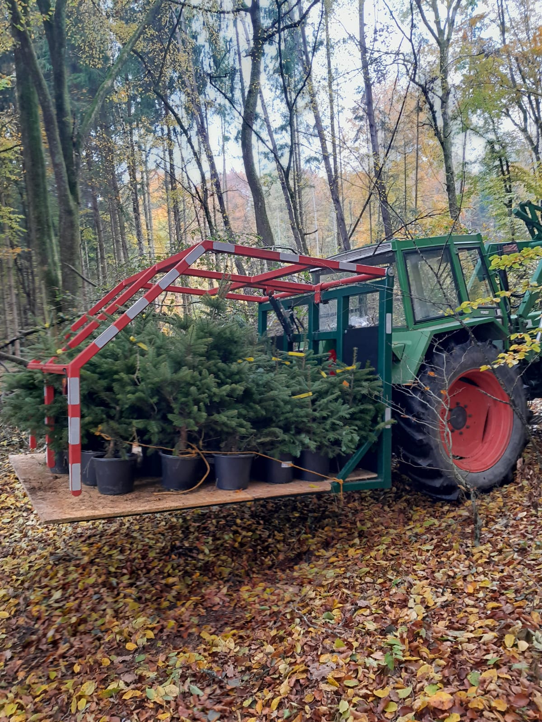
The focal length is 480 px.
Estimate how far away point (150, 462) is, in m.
3.428
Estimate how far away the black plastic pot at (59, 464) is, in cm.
353.3
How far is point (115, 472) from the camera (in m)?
3.027
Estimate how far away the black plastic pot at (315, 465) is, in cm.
367.8
